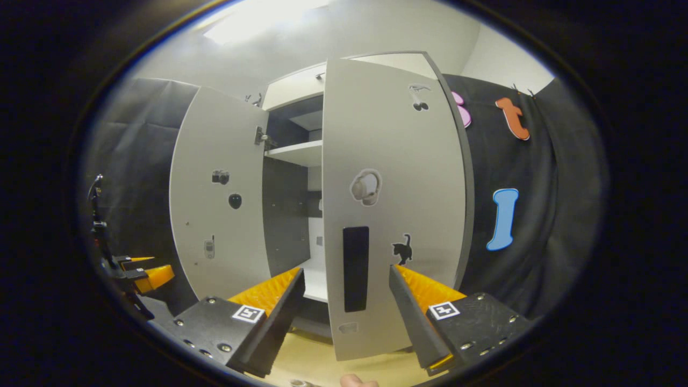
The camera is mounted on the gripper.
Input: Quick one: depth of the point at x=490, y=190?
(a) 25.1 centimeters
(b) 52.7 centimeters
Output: b
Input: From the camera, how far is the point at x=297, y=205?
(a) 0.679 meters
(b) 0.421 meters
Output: a
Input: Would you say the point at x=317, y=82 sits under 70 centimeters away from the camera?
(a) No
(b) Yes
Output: b
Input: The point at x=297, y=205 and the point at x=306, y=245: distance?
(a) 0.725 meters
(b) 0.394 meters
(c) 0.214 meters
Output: c
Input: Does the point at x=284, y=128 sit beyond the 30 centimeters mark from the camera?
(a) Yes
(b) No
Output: a
